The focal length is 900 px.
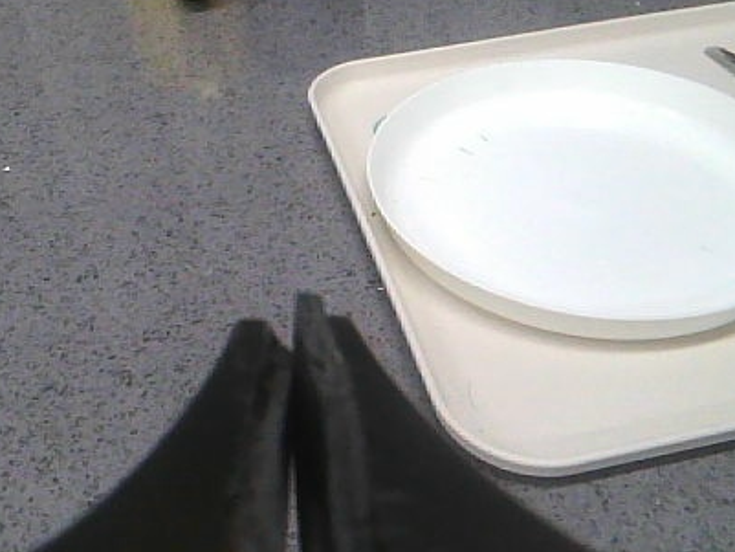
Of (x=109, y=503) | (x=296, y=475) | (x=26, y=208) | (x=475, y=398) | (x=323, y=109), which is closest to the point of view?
(x=109, y=503)

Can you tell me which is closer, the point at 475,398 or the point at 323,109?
the point at 475,398

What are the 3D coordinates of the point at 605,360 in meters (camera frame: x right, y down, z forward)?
(0.084, 0.029, 0.334)

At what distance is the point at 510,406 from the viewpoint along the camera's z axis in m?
0.320

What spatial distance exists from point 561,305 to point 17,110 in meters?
0.307

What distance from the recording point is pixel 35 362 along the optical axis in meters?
0.336

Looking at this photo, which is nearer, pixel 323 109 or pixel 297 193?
pixel 297 193

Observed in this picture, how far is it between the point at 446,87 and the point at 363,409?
0.375 m

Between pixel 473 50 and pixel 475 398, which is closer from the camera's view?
pixel 475 398

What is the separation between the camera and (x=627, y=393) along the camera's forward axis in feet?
1.063

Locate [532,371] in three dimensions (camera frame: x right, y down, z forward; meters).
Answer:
(0.058, 0.033, 0.331)

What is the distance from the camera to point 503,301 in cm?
34.2

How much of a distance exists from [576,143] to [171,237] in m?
0.195

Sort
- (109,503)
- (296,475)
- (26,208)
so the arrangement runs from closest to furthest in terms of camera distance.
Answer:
(109,503) < (296,475) < (26,208)

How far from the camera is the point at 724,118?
1.398 ft

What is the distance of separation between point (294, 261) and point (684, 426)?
0.157m

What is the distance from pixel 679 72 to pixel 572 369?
0.225 m

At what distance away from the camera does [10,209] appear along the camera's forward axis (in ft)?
1.330

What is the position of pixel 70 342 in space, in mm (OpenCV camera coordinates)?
(-114, 26, 343)

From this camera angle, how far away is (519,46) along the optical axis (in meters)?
0.497

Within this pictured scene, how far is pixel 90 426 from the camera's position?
0.314 meters

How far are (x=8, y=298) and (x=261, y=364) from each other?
28.9 cm

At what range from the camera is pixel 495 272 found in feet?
1.201
